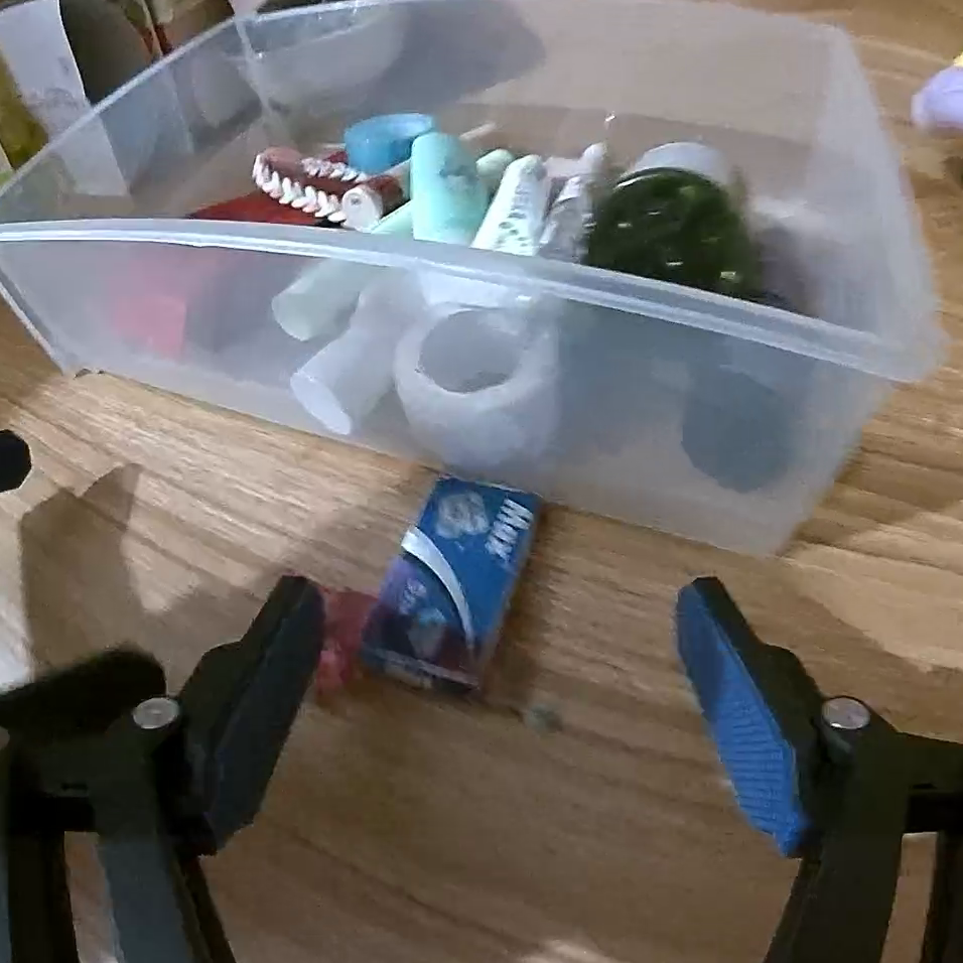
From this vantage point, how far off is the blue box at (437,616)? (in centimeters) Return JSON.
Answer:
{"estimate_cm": 12.3}
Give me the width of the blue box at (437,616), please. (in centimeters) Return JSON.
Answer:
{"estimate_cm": 2.7}
